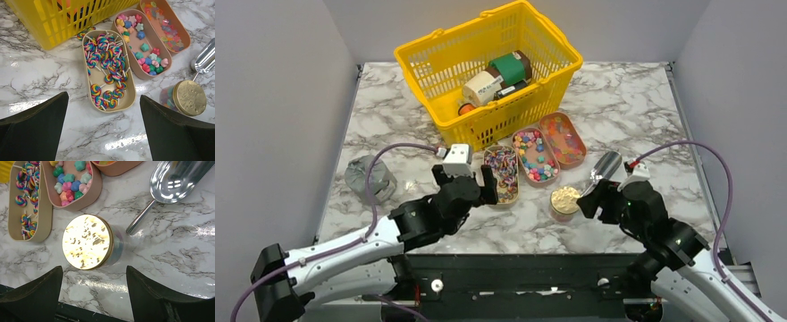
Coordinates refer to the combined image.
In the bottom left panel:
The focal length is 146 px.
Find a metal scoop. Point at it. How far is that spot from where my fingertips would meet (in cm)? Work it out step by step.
Where the fingertips would meet: pixel (93, 270), depth ≈ 14.9 cm
Metal scoop: pixel (169, 179), depth ≈ 20.8 cm
Forward = object depth − fingertip depth = 20.8 − 14.9 = 5.9 cm
Right of the fingertips ≈ 10.7 cm
Down from the fingertips ≈ -12.2 cm
Distance = √(forward² + right² + down²) = √(5.9² + 10.7² + (-12.2)²) = 17.3 cm
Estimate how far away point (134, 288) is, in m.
0.113
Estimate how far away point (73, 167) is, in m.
0.301
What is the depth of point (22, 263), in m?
0.375
